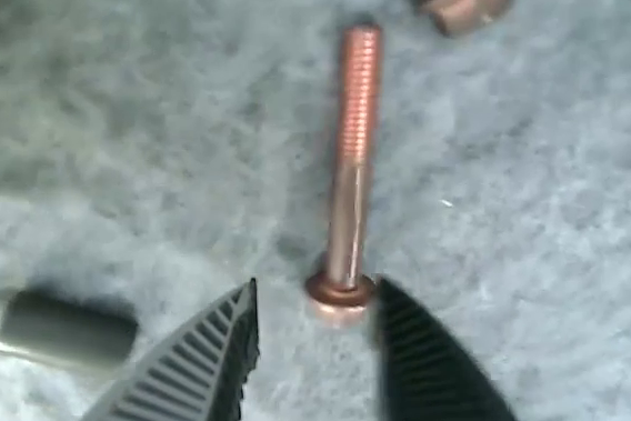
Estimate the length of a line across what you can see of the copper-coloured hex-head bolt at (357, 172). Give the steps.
True span ≈ 7.5 cm
Edge pixels: (335, 317), (379, 28)
Span in the image = √((379 − 335)² + (317 − 28)²) = 292 px
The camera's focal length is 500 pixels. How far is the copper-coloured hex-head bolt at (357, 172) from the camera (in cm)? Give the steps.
Distance from the camera = focal length × true span ÷ span in the image = 500 × 7.5 ÷ 292 = 12.8 cm
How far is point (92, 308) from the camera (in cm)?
14.8
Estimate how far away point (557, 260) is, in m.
0.14
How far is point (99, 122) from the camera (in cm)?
12.1
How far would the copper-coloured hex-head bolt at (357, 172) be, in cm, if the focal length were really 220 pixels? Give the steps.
Distance from the camera = focal length × true span ÷ span in the image = 220 × 7.5 ÷ 292 = 5.7 cm
